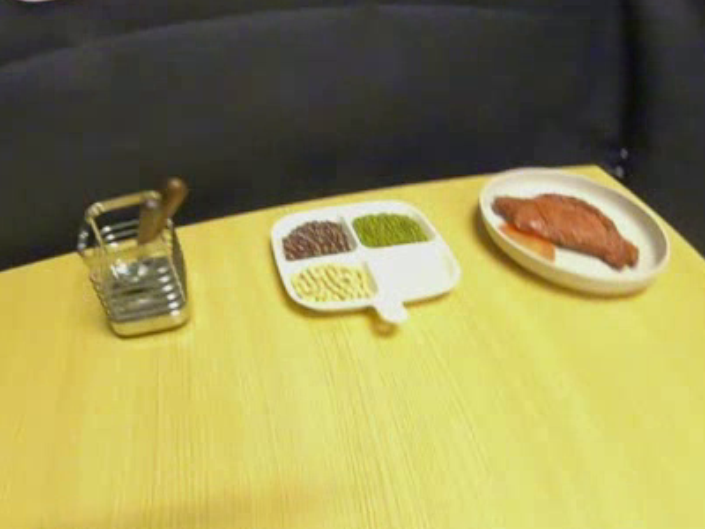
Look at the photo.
Distance of the divided dish near [362, 258] relative to the desk near [337, 443]? Round it. Reply in plain English.
Answer: A straight line from the desk near [337, 443] to the divided dish near [362, 258] would be 20 centimeters long.
For the divided dish near [362, 258] and the desk near [337, 443], which is farther from the camera? Reply in plain English.
Answer: Between the divided dish near [362, 258] and the desk near [337, 443], the object deeper in the scene is the divided dish.
depth check: the point at [226, 351] beyond the point at [332, 499]?
Answer: Yes
In this picture, how far from the camera is the point at [267, 522]? Round it. Reply in plain English.
Answer: In camera coordinates, the point at [267, 522] has a depth of 32 centimeters.
Which has more distance from the camera: the point at [101, 39] or the point at [155, 512]? Reply in plain English.
Answer: Between the point at [101, 39] and the point at [155, 512], the one that lies farther from the camera is the point at [101, 39].
